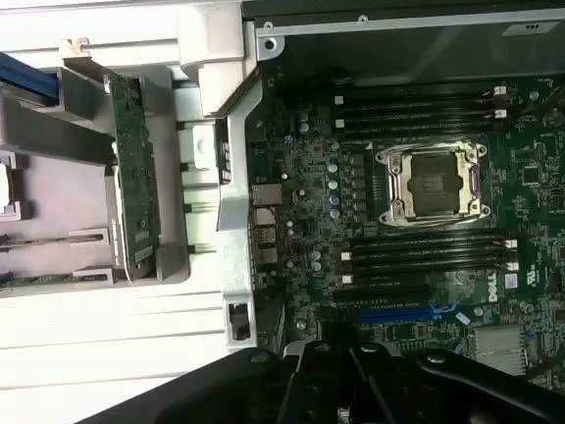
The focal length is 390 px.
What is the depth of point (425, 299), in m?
0.36
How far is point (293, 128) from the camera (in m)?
0.36
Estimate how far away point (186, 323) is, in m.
0.37
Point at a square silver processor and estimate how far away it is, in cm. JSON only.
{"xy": [435, 183], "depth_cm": 35.5}
